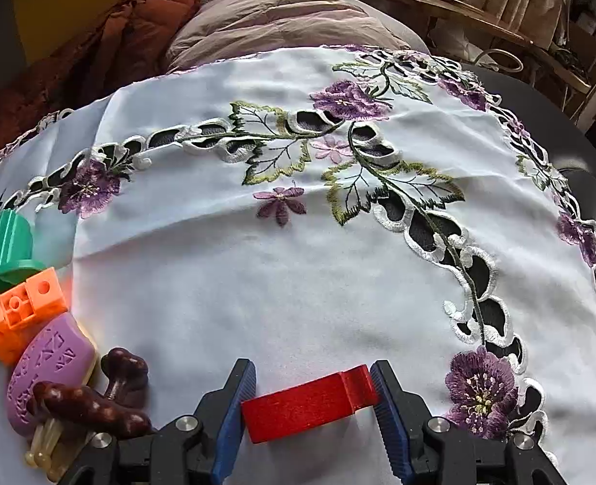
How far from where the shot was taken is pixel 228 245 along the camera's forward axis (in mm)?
151

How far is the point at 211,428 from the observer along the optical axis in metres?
0.070

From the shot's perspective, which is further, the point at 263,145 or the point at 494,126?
the point at 494,126

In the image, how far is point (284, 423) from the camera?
0.085 m

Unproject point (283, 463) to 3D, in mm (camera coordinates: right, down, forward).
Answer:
(-7, 90, 98)

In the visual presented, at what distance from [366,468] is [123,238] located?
0.172 m

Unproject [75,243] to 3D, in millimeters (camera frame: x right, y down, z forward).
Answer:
(-140, -5, 150)

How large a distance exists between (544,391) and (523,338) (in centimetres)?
3.5

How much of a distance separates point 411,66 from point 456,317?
28.5 cm

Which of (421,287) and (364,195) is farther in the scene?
(364,195)

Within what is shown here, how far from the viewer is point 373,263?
0.150 meters

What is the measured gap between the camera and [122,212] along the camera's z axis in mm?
162

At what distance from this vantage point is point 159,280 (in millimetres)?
140

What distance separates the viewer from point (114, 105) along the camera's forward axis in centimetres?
22.2

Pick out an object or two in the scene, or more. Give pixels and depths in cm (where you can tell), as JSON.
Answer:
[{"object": "orange block", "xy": [21, 313]}, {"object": "red plastic block", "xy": [310, 402], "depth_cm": 8.8}]

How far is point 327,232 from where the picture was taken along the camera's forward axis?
6.22 inches

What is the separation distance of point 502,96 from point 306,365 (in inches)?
15.08
